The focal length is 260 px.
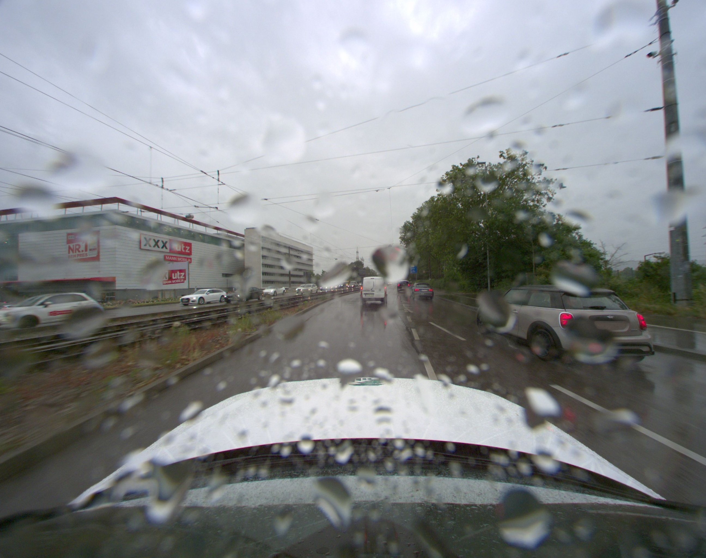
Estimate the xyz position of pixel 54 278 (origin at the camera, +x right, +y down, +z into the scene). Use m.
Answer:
(-85.87, 0.27, 74.67)

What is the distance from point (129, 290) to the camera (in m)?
73.9

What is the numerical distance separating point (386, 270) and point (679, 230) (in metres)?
12.0

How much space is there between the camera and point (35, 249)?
76273 mm

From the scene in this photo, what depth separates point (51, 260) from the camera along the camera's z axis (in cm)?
7496

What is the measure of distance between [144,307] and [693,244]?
40956 mm

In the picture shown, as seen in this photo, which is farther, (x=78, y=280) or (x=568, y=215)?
(x=78, y=280)

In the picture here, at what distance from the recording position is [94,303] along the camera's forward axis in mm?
13493

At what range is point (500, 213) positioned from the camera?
20528 millimetres

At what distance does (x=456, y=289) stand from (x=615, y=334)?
103 feet

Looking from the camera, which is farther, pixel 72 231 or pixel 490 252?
pixel 72 231

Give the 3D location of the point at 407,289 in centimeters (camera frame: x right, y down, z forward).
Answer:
(623, 155, 3359)

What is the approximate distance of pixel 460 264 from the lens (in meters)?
28.7

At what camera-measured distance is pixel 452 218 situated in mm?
25362

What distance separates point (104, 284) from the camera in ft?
232

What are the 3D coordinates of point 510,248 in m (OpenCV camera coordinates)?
(11.90, -2.19, 20.61)

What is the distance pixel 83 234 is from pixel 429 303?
319ft

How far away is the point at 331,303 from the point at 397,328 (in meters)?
9.89

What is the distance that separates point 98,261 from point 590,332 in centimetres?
9996

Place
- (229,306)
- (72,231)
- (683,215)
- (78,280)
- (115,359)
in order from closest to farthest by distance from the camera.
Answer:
(115,359) → (683,215) → (229,306) → (78,280) → (72,231)

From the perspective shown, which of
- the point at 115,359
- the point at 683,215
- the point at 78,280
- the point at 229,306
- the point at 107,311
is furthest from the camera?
the point at 78,280

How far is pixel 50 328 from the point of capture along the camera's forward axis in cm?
1087

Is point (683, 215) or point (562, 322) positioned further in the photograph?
point (683, 215)
